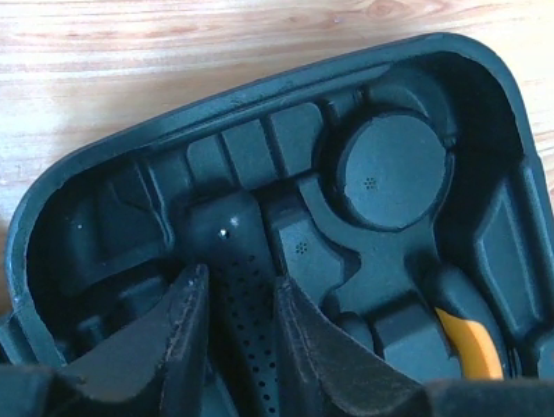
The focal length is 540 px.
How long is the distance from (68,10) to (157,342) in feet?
0.32

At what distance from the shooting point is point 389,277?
0.578 ft

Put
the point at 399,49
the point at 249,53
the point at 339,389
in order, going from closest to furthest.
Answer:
the point at 339,389 < the point at 399,49 < the point at 249,53

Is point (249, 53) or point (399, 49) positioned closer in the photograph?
point (399, 49)

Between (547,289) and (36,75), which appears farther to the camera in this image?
(547,289)

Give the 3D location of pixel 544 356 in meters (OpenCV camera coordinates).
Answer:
(0.083, 0.046, 0.173)

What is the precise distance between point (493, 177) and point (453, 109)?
2.4cm

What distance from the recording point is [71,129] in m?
0.15

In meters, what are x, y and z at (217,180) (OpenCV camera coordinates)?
(-0.017, -0.008, 0.155)

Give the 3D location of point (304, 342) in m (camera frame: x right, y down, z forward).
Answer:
(0.005, 0.023, 0.093)

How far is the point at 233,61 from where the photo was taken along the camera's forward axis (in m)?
0.16

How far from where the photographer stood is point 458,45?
0.14 m

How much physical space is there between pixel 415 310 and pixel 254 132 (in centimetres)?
7.6

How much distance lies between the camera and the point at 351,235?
16.8 cm

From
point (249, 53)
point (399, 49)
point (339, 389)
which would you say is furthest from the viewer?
point (249, 53)

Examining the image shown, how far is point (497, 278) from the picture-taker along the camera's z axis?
0.17m

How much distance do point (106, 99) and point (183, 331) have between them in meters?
0.08

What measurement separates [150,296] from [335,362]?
70 mm

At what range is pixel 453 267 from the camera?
17.0 cm

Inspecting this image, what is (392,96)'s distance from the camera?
160 mm

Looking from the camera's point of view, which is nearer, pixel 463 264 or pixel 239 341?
pixel 239 341

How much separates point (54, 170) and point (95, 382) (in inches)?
2.38

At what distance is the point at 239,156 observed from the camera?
156mm
